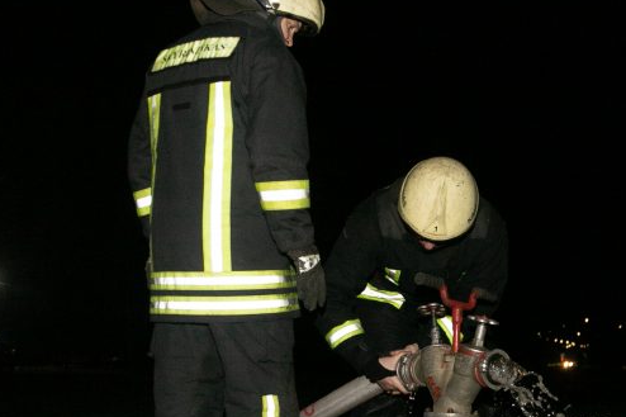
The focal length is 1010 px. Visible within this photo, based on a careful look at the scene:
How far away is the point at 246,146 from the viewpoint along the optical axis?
12.2 feet

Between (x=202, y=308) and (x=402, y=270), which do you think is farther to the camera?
(x=402, y=270)

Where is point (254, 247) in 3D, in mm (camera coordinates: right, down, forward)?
(-217, 144, 3702)

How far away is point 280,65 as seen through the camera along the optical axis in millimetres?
3738

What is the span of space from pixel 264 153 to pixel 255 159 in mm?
37

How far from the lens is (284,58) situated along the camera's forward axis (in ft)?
12.4

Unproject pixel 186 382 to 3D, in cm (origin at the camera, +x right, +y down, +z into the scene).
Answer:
(-47, 65, 373)

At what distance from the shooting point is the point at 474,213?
15.0 ft

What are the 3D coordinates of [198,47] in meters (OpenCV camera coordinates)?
(-0.44, -0.62, 3.91)

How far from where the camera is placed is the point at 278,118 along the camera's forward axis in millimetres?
3655

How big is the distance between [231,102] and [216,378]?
104cm

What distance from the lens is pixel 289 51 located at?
12.9 ft

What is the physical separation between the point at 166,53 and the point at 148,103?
0.71 ft

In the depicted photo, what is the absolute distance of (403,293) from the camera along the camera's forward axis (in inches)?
195

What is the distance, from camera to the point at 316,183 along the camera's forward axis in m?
23.7

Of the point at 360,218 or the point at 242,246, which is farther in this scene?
the point at 360,218

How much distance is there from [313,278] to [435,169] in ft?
3.47

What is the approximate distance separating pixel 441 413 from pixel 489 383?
0.69 feet

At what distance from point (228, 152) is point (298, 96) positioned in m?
0.33

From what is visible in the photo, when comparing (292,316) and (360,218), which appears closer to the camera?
(292,316)

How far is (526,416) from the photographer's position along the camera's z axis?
4892 millimetres
